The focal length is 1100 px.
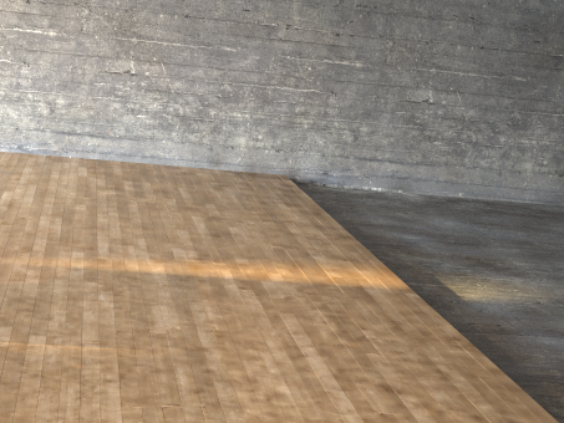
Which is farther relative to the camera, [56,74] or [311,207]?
[56,74]

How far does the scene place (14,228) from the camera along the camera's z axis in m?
7.13

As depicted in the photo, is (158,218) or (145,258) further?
(158,218)

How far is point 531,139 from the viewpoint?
37.1 feet

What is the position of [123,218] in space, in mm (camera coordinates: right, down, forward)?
(-1131, 47, 7860)

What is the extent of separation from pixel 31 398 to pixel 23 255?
7.68 ft

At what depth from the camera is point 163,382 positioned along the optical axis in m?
4.54

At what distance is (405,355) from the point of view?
5299 millimetres

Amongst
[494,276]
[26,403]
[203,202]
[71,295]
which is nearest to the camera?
[26,403]

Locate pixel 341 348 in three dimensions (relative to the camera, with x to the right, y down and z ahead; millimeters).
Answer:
(284, 652, 5288)

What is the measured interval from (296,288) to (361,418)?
2046 mm

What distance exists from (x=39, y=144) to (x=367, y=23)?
342cm

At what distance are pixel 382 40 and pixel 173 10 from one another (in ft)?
6.88

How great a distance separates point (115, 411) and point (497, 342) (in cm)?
256

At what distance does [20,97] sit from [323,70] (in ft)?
9.66

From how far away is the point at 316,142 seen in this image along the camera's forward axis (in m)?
10.9

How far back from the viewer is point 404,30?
1088 cm

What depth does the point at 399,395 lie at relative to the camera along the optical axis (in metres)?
4.72

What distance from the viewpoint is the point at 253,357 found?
5.00 m

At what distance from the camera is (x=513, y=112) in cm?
1123

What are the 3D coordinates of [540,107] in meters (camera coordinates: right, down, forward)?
(2.66, -1.07, 11.27)

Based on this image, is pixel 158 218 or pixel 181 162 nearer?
pixel 158 218

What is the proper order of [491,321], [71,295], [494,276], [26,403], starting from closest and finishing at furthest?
[26,403], [71,295], [491,321], [494,276]
